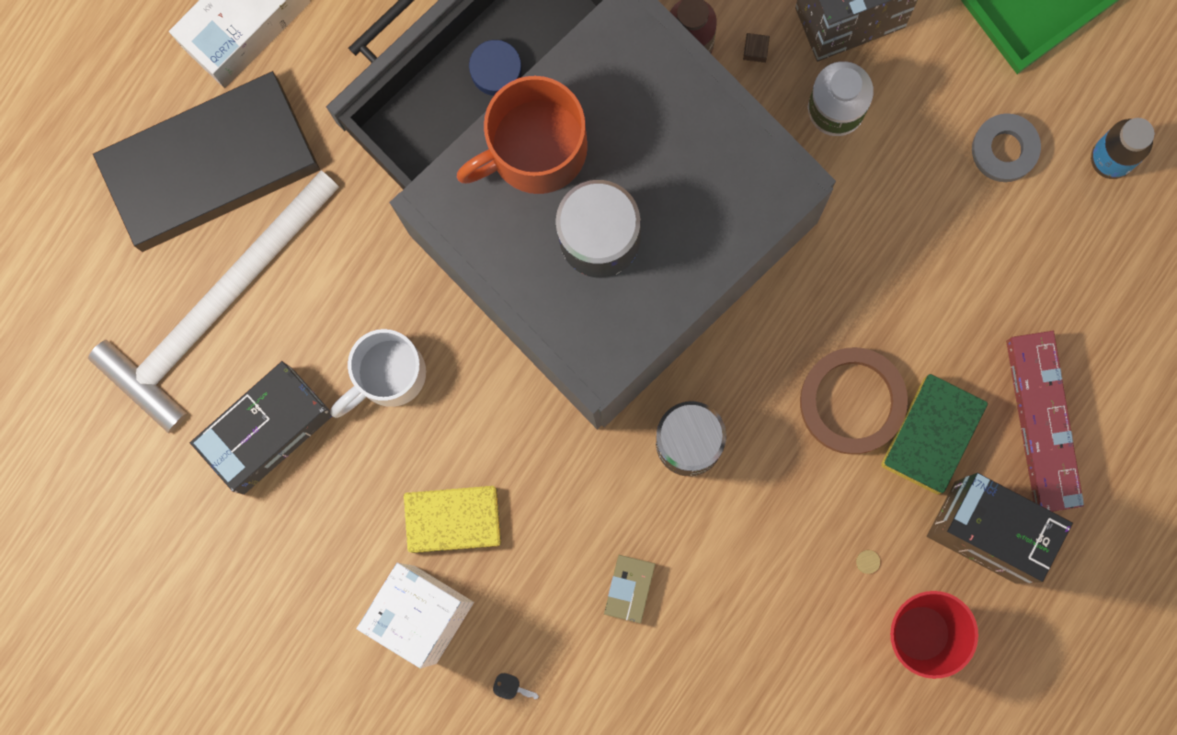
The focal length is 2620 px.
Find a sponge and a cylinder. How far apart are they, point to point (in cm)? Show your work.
Sponge: pixel (934, 434), depth ~ 255.0 cm
Cylinder: pixel (494, 66), depth ~ 248.7 cm
Gap across the image ~ 55.3 cm
Depth gap = 255.0 - 248.7 = 6.3 cm
Straight-line distance = sqrt(gap across the image**2 + depth gap**2) = sqrt(55.3**2 + 6.3**2) = 55.7 cm
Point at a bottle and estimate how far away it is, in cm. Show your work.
Location: (839, 98)
Edges: (813, 89), (867, 109)
Apparent size = sqrt((867 - 813)**2 + (109 - 89)**2) = 58 px
Physical size ~ 5.6 cm
Distance = focal length * physical size / apparent size = 2620 * 5.6 / 58 = 253.0 cm
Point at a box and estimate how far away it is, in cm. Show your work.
Location: (1045, 421)
Edges: (1021, 426), (1068, 418)
Apparent size = sqrt((1068 - 1021)**2 + (426 - 418)**2) = 48 px
Physical size ~ 4.7 cm
Distance = focal length * physical size / apparent size = 2620 * 4.7 / 48 = 256.5 cm
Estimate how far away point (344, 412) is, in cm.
257.1
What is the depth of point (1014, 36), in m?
2.622
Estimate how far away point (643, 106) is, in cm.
240.8
